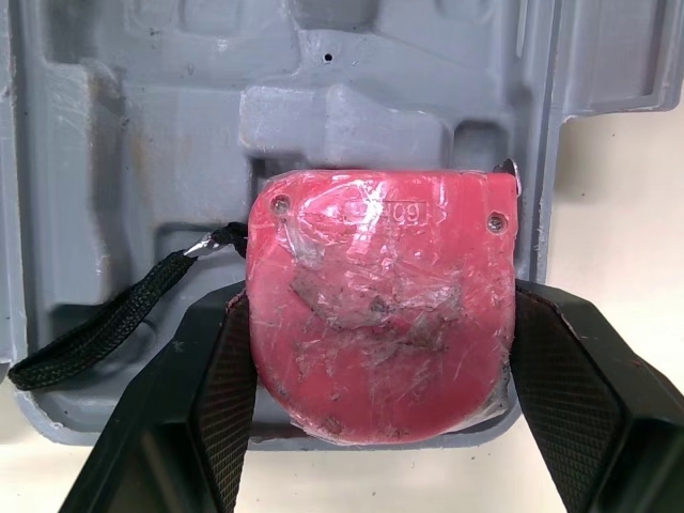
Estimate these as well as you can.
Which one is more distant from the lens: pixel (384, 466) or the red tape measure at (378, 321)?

pixel (384, 466)

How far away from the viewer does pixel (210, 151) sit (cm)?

10.1

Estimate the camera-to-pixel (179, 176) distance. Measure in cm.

10.1

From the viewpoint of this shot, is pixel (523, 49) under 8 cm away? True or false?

False

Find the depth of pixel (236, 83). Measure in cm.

10.1

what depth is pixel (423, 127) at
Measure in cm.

9.7

